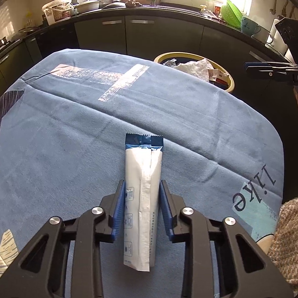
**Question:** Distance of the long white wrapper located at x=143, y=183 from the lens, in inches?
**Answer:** approx. 4.4 inches

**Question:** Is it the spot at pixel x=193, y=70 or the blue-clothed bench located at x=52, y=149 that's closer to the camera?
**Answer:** the blue-clothed bench located at x=52, y=149

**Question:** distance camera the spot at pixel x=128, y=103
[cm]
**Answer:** approx. 18.0 centimetres

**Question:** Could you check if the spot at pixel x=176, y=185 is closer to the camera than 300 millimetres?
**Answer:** yes

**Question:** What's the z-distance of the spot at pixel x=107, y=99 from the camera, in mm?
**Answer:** approx. 183 millimetres

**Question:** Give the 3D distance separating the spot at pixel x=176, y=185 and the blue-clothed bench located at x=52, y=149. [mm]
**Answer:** approx. 149 millimetres

